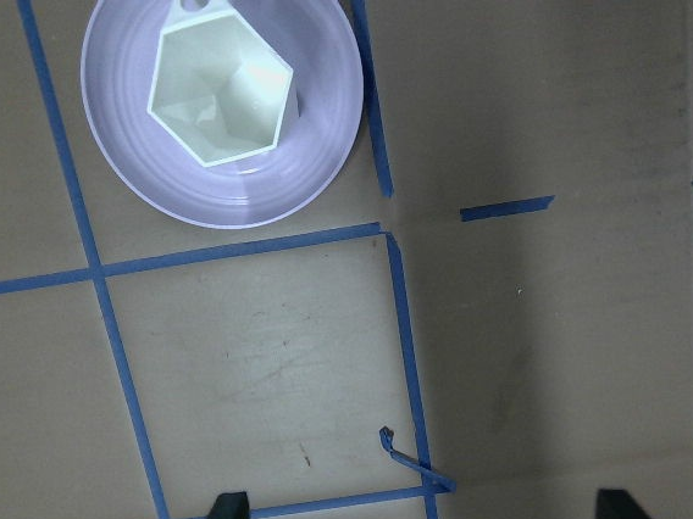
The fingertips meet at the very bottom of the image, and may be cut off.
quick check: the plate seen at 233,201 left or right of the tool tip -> Left
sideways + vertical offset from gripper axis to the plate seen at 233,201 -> Left: 5 in, up: 4 in
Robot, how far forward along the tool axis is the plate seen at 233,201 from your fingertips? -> About 11 in
